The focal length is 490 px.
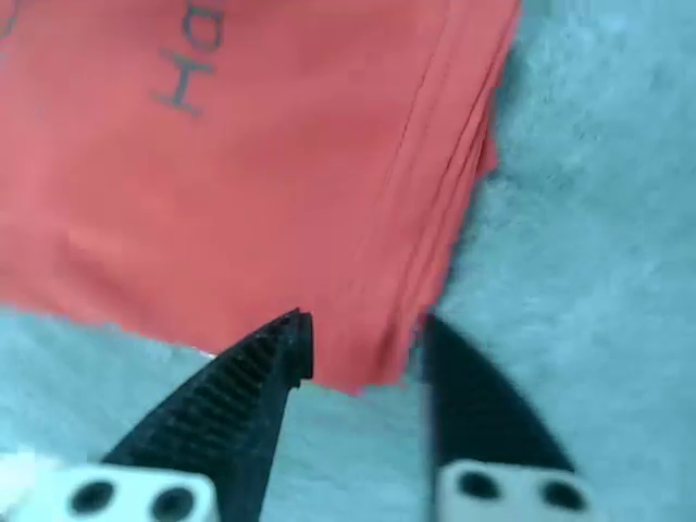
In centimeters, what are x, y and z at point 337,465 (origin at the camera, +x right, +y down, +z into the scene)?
(-0.2, 9.9, 23.2)

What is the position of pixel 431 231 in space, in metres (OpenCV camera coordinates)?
(0.030, -0.008, 0.167)

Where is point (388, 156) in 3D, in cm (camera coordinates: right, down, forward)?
(1.5, -3.2, 16.1)

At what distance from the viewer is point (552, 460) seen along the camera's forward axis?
0.282 ft

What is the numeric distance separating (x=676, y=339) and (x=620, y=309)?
1.05 inches

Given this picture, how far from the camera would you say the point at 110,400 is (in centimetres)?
23.0

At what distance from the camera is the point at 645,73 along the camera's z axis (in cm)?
16.3

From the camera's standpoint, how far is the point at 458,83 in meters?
0.157

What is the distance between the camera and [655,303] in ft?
0.620

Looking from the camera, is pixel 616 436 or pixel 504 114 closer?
pixel 504 114

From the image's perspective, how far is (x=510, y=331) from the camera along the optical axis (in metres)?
0.199

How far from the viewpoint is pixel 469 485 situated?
77mm

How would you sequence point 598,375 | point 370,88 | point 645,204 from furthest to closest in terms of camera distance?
point 598,375 → point 645,204 → point 370,88

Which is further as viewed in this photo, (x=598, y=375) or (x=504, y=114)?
(x=598, y=375)

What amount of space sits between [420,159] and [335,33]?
47 mm

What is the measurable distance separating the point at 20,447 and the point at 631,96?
307mm

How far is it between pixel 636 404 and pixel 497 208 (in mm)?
104

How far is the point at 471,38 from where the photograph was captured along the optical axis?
153 mm

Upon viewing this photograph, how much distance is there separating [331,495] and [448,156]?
0.171 meters

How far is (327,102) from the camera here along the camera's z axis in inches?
6.16

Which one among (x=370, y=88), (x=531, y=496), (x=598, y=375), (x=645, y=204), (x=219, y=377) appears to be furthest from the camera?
(x=598, y=375)

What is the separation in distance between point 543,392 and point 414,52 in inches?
5.70

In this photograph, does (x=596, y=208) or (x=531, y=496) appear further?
(x=596, y=208)
